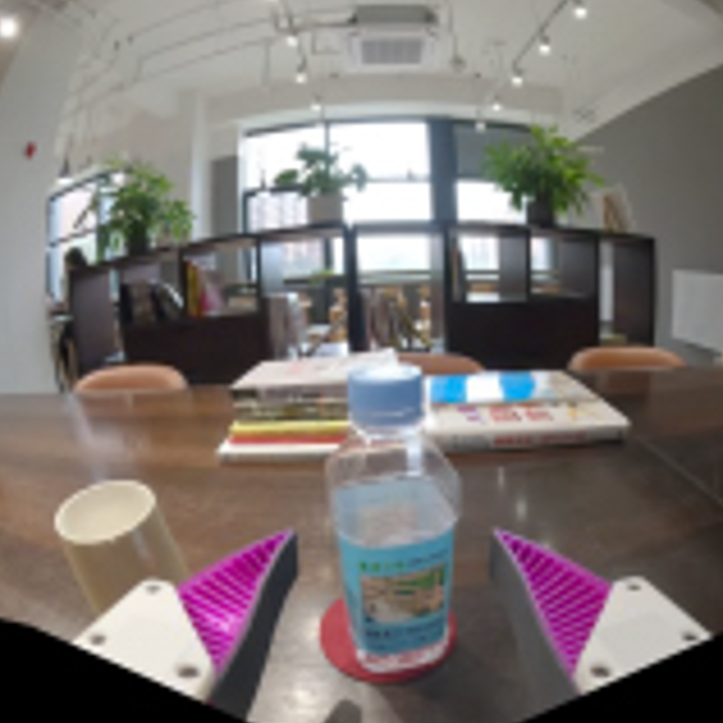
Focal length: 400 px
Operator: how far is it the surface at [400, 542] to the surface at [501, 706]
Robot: About 12 centimeters
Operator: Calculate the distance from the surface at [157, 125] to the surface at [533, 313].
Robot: About 623 centimeters
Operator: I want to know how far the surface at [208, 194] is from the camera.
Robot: About 565 centimeters
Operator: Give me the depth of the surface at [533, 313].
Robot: About 161 centimeters
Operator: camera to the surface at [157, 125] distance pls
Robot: About 484 centimeters
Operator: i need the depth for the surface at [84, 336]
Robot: About 180 centimeters
